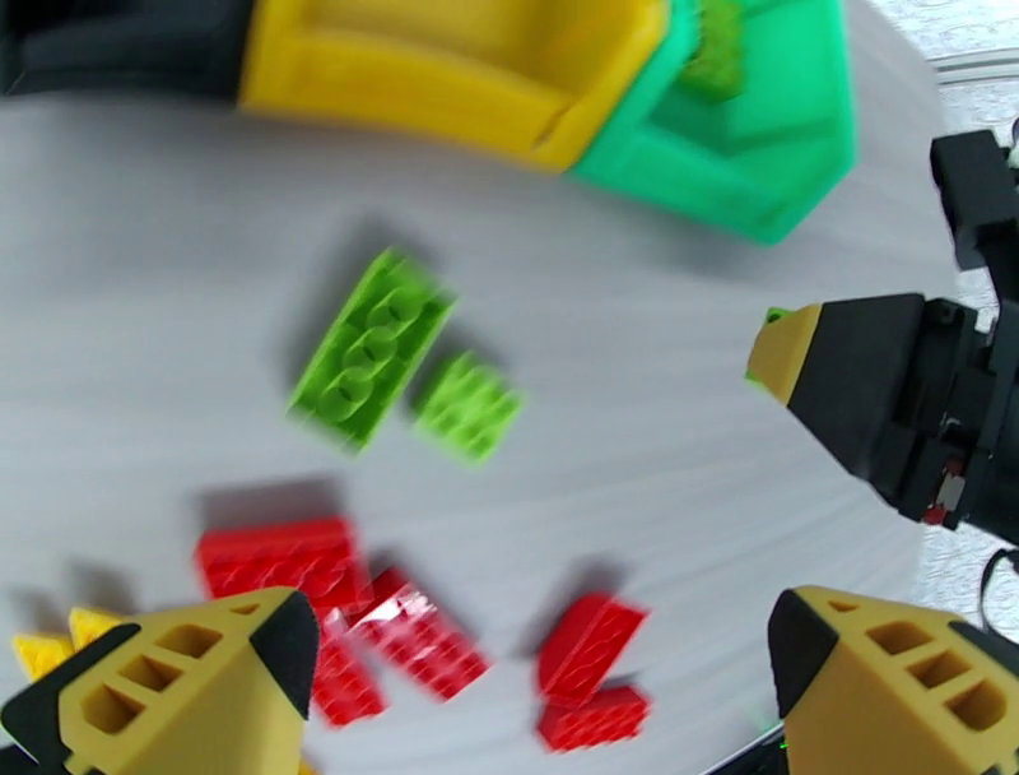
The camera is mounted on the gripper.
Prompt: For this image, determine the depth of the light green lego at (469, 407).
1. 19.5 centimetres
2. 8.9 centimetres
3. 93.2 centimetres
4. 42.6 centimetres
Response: 1. 19.5 centimetres

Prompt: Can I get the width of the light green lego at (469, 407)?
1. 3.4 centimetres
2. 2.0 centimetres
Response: 1. 3.4 centimetres

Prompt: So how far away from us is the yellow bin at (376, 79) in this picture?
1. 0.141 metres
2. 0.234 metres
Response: 1. 0.141 metres

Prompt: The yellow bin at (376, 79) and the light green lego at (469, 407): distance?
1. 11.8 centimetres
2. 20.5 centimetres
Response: 1. 11.8 centimetres

